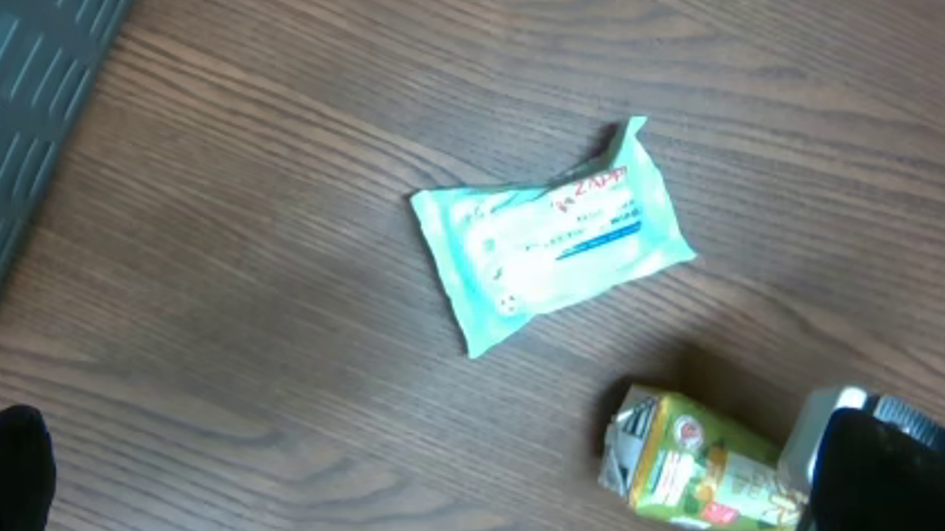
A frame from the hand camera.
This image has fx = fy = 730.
Prompt: how far to the teal packet from the fingertips
(Unit: centimeters) Tell me briefly.
Response: The gap between the jaw tips and the teal packet is about 26.1 cm.

